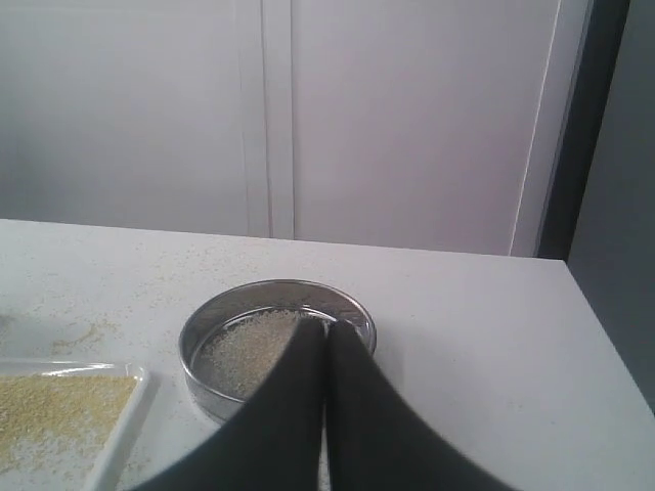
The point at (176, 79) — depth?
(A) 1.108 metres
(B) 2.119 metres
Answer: A
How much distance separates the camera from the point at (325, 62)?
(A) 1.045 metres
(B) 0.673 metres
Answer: A
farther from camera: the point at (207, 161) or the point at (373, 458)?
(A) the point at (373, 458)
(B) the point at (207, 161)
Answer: B
